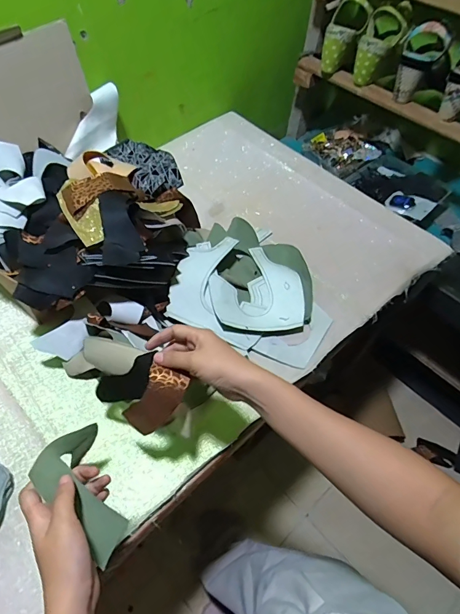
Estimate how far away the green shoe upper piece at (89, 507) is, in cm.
39.8
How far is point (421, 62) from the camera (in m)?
0.747
